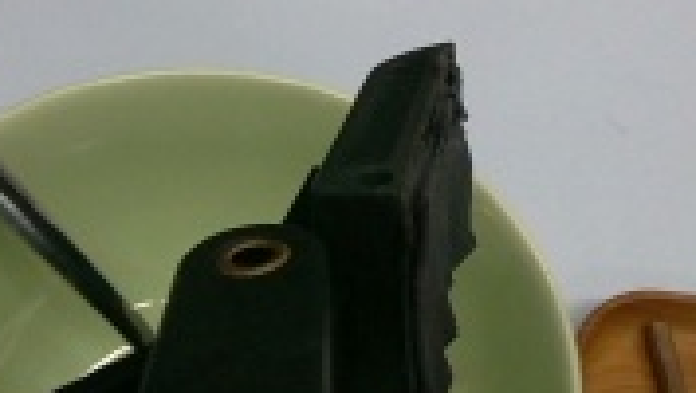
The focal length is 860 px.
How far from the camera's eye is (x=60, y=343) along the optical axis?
19.6 centimetres

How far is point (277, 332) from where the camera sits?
66mm

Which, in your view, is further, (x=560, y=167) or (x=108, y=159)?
(x=560, y=167)

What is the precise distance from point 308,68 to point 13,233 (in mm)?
133

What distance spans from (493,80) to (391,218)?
9.58 inches

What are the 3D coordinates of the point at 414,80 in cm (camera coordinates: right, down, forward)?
(0.7, -1.3, 9.5)

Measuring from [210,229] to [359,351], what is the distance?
0.127 metres

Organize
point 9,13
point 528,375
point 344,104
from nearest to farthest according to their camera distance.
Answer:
1. point 528,375
2. point 344,104
3. point 9,13

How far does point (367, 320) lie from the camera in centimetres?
7.9

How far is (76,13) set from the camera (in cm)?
28.4

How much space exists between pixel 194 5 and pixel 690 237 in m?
0.186

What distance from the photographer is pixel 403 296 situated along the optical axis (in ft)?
0.255

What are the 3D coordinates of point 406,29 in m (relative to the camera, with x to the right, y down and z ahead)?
(0.022, -0.062, 0.317)

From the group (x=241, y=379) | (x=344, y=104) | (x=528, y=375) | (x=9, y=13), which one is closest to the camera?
(x=241, y=379)

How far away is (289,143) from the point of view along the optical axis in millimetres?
196

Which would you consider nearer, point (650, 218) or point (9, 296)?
point (9, 296)

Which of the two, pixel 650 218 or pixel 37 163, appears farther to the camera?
pixel 650 218

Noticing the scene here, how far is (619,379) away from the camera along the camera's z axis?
0.236 m

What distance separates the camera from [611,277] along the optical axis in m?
0.264

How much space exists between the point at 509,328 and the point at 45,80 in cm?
15.9

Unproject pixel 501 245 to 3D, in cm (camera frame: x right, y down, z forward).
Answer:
(3.2, 1.1, 18.1)

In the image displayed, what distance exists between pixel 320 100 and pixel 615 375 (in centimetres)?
11.7

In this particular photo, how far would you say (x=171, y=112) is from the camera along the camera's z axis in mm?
187
